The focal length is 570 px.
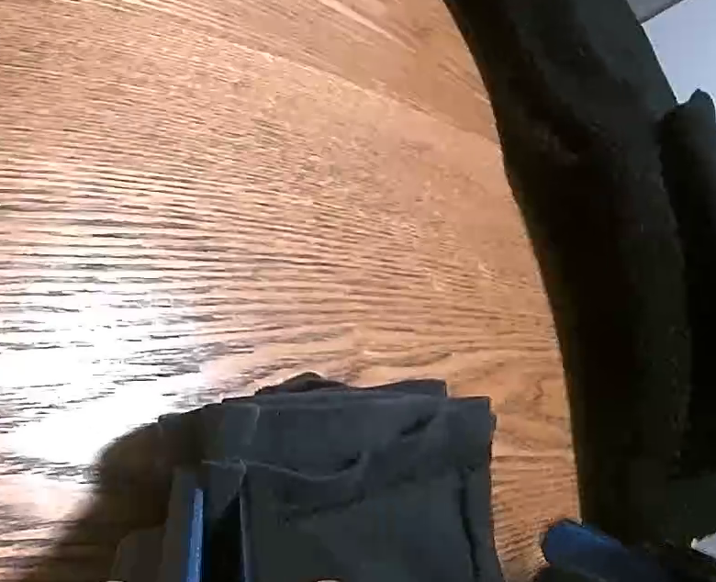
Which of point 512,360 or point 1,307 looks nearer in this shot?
point 1,307

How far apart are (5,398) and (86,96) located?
0.098m

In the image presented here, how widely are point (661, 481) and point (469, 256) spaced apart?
167mm

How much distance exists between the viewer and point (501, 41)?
351 millimetres

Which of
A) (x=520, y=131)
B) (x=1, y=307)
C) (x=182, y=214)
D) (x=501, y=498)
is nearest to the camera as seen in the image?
(x=1, y=307)

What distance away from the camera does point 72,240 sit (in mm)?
139

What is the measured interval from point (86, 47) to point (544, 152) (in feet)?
0.852

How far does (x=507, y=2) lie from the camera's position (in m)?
0.346

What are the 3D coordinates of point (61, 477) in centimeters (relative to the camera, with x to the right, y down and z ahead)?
(-7.1, 4.6, 11.8)

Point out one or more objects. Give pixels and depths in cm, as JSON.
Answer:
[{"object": "folded black garment", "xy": [363, 473], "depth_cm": 15.1}, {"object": "round wooden table", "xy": [42, 170], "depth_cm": 13.9}, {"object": "thick black fleecy garment", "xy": [593, 216], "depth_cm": 30.4}]

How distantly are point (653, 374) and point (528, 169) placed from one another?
139 millimetres

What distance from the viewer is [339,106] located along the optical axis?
0.774 feet

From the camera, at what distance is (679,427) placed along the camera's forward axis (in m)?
0.271

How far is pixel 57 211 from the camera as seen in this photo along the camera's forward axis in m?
0.138

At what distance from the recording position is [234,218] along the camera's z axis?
17.9 centimetres

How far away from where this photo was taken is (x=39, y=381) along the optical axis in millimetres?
121

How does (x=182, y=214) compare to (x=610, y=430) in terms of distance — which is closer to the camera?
(x=182, y=214)

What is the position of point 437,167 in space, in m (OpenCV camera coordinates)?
(0.040, -0.060, 0.270)
